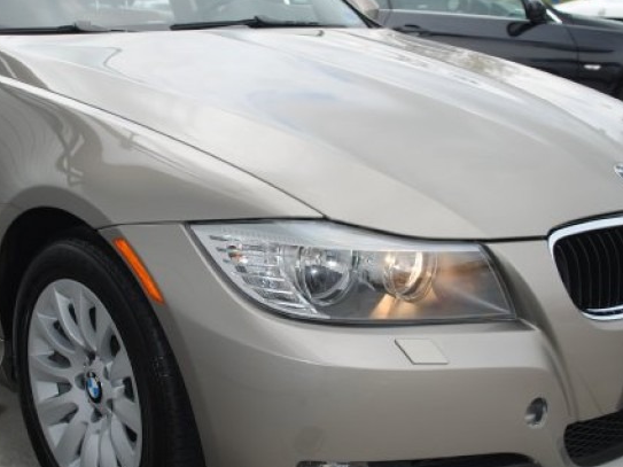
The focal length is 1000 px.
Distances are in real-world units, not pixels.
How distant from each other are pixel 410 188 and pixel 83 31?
133 centimetres

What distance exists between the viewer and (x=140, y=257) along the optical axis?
2.10 metres

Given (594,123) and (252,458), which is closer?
(252,458)

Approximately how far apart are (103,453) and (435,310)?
2.91 feet

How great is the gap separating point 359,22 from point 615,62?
4.74 m

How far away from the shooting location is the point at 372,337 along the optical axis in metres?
1.98

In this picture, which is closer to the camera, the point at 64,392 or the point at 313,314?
the point at 313,314

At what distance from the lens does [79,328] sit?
7.71 feet

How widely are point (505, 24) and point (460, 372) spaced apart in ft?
21.0

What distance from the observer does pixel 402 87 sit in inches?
107

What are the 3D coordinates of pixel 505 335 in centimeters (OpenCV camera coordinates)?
(38, 20, 206)

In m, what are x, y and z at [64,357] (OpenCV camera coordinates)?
(-0.61, 0.31, 2.45)

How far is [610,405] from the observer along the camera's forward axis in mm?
2222

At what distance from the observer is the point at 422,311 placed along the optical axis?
2.05 m

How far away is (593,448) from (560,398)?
264 millimetres

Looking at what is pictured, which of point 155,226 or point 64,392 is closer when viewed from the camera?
point 155,226

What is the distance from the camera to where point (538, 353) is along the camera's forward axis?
2.07 meters

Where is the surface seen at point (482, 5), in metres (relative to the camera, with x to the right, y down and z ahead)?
(1.37, -1.84, 8.18)

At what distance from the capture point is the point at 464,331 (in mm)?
2045

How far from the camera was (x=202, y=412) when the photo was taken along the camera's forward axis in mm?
2043

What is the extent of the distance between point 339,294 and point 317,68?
102 cm
